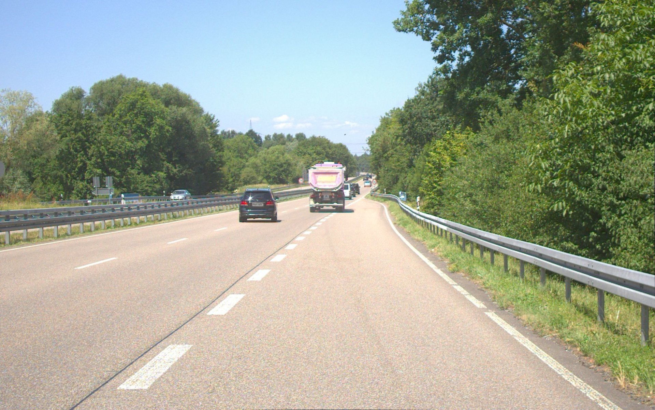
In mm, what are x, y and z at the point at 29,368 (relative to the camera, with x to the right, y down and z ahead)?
(-2633, 1478, 10390)

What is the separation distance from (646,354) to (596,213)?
9615 millimetres

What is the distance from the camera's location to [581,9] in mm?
27438

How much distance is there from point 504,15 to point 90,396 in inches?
1139

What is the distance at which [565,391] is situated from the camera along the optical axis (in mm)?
9263

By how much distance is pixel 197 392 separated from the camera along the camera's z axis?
9.19 metres

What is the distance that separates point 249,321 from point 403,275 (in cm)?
856

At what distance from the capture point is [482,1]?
37.7 metres

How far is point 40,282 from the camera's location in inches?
818

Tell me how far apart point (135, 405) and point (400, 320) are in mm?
6425

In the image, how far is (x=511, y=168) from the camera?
109 feet

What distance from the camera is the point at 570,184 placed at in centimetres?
2000

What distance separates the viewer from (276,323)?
14222 millimetres

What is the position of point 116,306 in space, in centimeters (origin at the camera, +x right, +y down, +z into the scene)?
(-289, 145, 1613)

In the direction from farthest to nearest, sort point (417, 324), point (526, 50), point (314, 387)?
point (526, 50) → point (417, 324) → point (314, 387)

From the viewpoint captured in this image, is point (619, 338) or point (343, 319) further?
point (343, 319)

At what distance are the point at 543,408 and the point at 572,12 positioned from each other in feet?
62.3

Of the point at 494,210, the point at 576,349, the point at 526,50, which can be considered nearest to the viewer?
the point at 576,349

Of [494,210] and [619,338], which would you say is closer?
[619,338]

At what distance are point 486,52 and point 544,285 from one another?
2524 centimetres

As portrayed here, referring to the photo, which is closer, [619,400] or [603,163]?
[619,400]

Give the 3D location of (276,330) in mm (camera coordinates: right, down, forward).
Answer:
(-566, 1480, 13435)

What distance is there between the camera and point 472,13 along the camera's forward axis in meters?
39.1
